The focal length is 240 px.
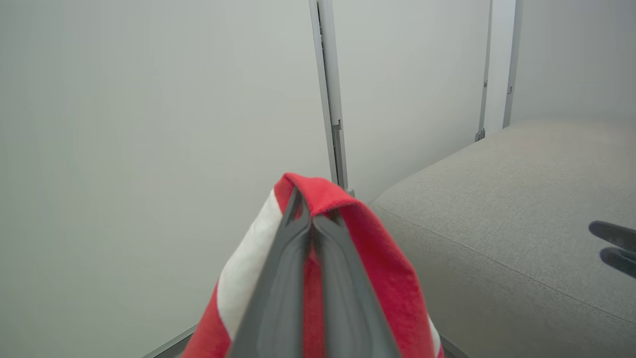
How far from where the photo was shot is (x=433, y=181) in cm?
62.9

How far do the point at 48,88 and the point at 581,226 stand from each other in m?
0.943

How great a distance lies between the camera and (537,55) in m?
1.104

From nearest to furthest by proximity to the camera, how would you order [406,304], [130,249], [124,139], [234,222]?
[406,304] < [124,139] < [130,249] < [234,222]

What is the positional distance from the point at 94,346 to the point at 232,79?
2.295 feet

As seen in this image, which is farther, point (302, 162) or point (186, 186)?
point (302, 162)

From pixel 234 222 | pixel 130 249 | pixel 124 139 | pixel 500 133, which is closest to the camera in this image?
pixel 124 139

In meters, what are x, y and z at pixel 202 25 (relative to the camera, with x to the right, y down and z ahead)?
(-0.249, -0.316, 0.517)

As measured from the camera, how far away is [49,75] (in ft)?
1.296

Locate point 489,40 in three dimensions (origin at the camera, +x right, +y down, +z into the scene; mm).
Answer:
(920, -700, 1263)

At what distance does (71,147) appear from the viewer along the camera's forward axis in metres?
0.434

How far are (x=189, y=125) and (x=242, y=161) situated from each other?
15.5cm

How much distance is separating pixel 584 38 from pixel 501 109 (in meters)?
0.468

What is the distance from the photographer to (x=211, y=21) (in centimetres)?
52.6

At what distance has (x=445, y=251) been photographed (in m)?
0.454

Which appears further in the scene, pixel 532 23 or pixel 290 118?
pixel 532 23

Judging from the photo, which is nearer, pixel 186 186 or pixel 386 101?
pixel 186 186

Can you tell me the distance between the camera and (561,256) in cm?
35.4

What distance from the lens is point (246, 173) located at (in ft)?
2.153

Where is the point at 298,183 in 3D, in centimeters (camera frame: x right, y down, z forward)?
(-0.7, 0.5, 9.4)

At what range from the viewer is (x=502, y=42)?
1.217m

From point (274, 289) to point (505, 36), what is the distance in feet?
5.428

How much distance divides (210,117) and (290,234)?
1.878ft
